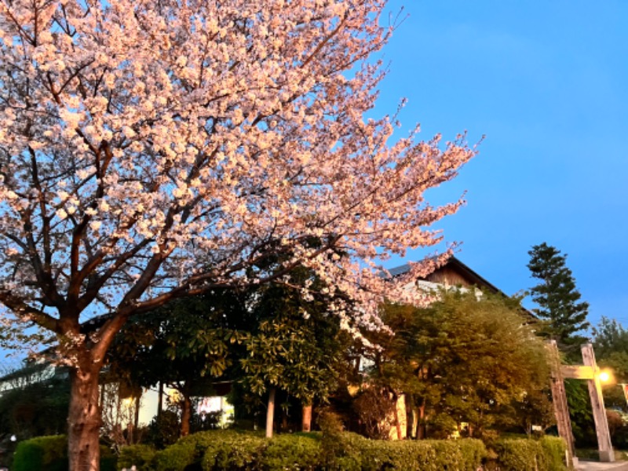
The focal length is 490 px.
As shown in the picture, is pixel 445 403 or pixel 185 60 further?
pixel 445 403

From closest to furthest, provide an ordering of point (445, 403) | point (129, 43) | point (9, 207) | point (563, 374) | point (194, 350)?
point (129, 43) < point (9, 207) < point (194, 350) < point (445, 403) < point (563, 374)

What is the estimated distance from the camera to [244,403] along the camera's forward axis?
31.4 feet

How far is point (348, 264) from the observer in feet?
29.8

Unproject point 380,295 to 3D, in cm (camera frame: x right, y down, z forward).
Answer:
(123, 111, 904)

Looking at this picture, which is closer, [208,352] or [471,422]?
[208,352]

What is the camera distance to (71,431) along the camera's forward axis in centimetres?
684

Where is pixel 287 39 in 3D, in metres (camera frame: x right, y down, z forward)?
(-0.42, -3.14, 7.85)

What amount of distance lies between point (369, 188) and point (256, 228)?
6.28ft

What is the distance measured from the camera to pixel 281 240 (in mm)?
7656

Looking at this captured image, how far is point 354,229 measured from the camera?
757 cm

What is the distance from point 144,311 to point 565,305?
1124 inches

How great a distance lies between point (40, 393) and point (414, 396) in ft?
42.4

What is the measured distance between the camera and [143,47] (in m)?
6.10

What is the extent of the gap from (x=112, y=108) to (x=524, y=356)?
10.1m

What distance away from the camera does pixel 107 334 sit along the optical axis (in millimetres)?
7324

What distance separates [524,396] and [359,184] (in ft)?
28.6

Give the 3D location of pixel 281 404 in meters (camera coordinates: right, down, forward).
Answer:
(-0.61, 3.19, 9.21)

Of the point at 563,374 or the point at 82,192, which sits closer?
the point at 82,192

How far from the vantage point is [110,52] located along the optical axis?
18.8 ft

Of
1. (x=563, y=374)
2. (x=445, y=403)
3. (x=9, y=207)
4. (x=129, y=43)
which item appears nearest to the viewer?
(x=129, y=43)

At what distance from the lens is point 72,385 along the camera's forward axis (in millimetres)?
7047

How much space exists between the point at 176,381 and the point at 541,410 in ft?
31.4
